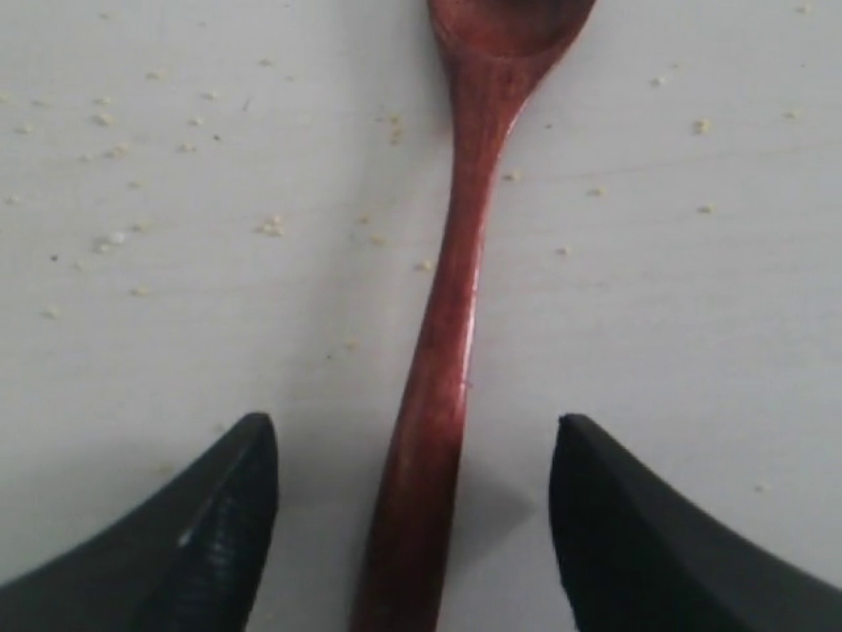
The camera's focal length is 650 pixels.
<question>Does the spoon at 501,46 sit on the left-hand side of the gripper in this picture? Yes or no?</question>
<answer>no</answer>
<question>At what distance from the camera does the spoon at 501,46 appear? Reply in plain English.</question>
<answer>Roughly 0.15m.</answer>
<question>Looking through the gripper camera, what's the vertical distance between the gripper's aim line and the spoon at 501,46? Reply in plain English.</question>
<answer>0.07m up in the wrist view.</answer>
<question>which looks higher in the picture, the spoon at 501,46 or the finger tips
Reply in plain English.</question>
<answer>In the picture, the spoon at 501,46 appears higher than the finger tips.</answer>
